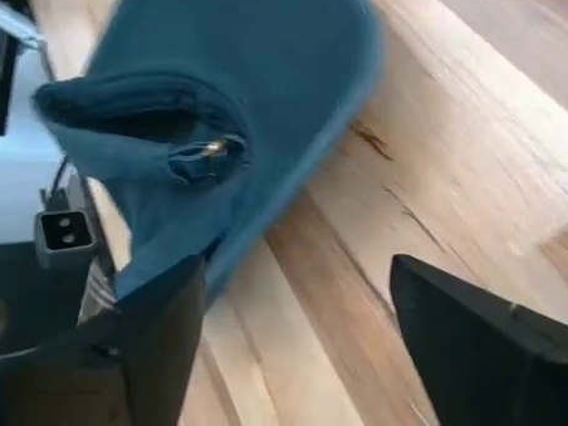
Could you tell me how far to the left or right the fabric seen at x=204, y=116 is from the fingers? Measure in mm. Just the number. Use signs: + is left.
47
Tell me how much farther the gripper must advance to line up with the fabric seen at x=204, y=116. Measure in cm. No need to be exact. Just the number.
14
